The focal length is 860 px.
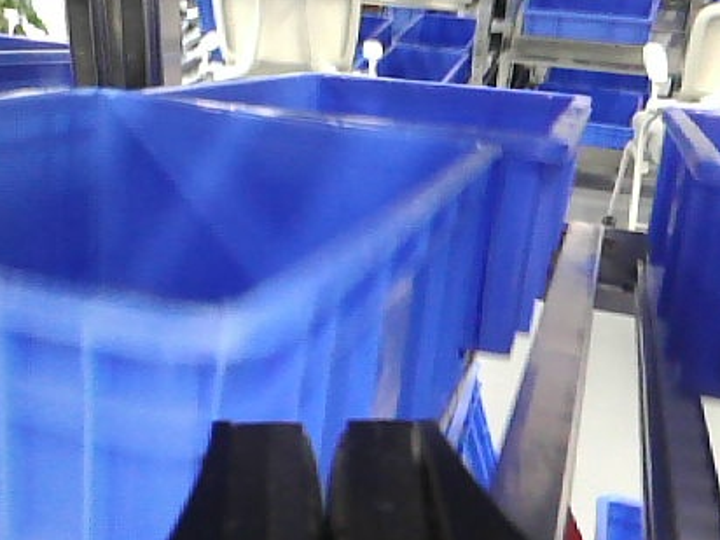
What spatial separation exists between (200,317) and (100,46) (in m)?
0.708

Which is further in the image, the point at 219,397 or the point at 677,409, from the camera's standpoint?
the point at 677,409

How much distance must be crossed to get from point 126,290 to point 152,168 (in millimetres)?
103

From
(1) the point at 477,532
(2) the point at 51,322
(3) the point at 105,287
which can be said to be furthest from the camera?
(3) the point at 105,287

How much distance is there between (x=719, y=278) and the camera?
590 mm

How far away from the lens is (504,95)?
0.965 meters

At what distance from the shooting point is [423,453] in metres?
0.108

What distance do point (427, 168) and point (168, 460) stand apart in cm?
41.5

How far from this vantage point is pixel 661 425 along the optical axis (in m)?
0.572

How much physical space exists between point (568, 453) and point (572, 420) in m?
0.037

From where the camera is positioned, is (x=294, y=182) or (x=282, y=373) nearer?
(x=282, y=373)

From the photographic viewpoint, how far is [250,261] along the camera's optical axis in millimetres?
655

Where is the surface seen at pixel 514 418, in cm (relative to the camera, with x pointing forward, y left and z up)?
(50.2, -8.9, -8.5)

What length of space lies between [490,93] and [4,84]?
53.6 centimetres

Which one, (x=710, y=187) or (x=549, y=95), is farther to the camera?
(x=549, y=95)

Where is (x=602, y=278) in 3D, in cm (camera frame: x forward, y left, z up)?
(97.1, -26.8, -1.0)

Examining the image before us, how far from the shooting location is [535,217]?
0.592 metres

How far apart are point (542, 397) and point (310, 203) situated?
0.711ft

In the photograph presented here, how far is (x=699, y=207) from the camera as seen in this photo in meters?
0.586

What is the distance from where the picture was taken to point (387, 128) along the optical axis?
60.3cm

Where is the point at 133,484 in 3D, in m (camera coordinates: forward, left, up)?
(0.224, 0.059, -0.056)

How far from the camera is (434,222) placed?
0.392 metres

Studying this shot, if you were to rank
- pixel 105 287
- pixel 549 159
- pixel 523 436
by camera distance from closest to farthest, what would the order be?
pixel 523 436 → pixel 549 159 → pixel 105 287
